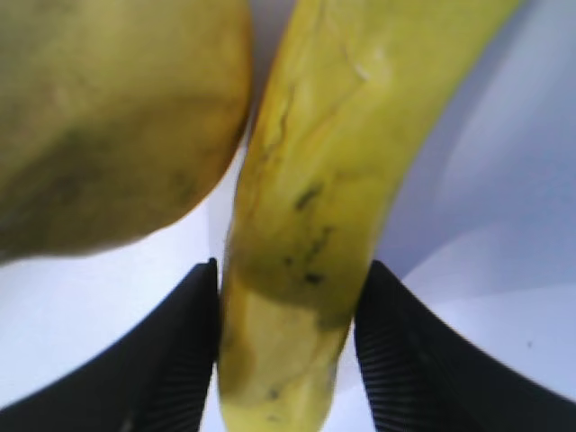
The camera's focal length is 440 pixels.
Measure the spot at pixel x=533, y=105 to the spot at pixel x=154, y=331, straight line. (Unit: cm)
9.4 centimetres
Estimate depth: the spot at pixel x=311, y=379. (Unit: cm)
11.0 centimetres
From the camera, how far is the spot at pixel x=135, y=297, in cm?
15.6 centimetres
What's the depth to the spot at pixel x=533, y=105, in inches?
4.0 inches
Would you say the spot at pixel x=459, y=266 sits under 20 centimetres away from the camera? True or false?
true
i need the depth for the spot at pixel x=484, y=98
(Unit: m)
0.102 metres
